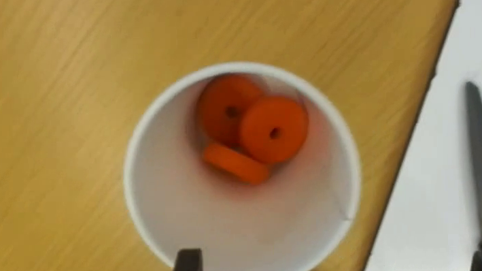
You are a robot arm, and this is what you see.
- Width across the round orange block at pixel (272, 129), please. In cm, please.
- It's about 3.7 cm across.
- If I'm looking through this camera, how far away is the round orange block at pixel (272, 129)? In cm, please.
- I'd say 26.1 cm.
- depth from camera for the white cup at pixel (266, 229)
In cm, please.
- 23.1 cm.
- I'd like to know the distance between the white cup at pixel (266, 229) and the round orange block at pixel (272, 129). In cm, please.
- 6.0 cm
